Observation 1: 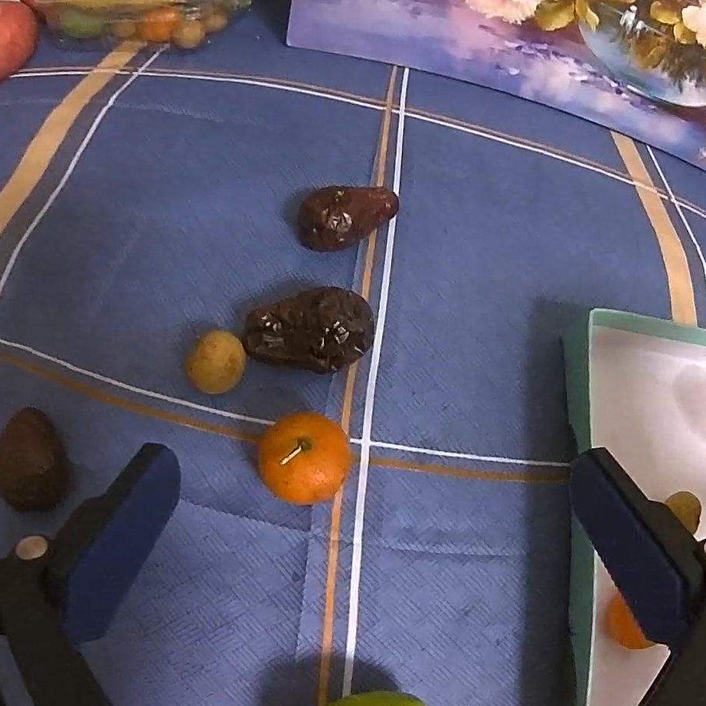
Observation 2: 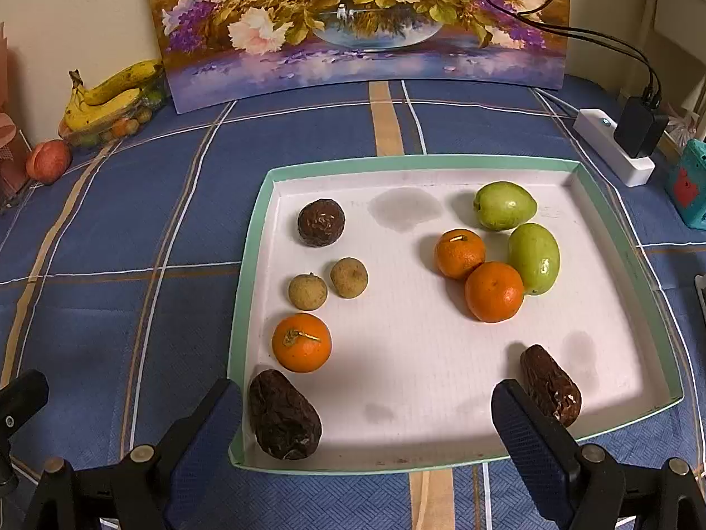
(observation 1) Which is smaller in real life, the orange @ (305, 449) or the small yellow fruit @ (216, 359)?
The small yellow fruit

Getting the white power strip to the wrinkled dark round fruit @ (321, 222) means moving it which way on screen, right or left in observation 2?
Left

